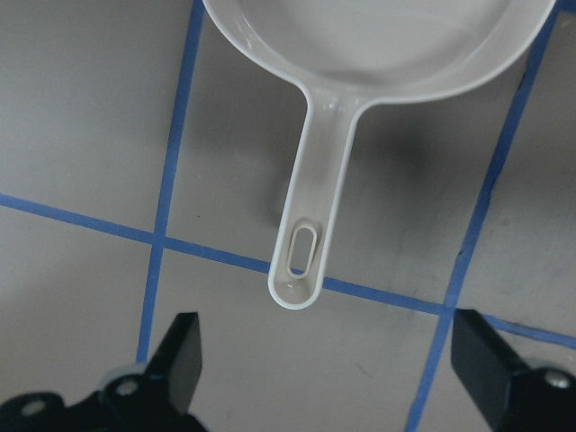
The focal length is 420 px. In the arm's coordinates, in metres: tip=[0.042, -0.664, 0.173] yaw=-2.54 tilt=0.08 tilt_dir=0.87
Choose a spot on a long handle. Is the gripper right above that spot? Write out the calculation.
Long handle: pixel (312, 198)
Spot straight below the gripper: (330, 244)
Error right in the picture ≈ -0.010 m
Error up in the picture ≈ 0.025 m
Picture right, in the arm's axes = (cos(yaw), sin(yaw)) = (cos(-2.54), sin(-2.54)) = (-0.824, -0.566)
Picture up, in the arm's axes = (-sin(yaw), cos(yaw)) = (0.566, -0.824)
Move = error right × picture right + error up × picture up = -0.010 × (-0.824, -0.566) + 0.025 × (0.566, -0.824) = (0.022, -0.015) m
New position = tip + move = (0.042, -0.664) + (0.022, -0.015) = (0.064, -0.679) m
Distance to move = √(0.022² + (-0.015)²) = 0.027 m
Lined up (within 0.02 m)? 0.027 ≥ 0.02, so no
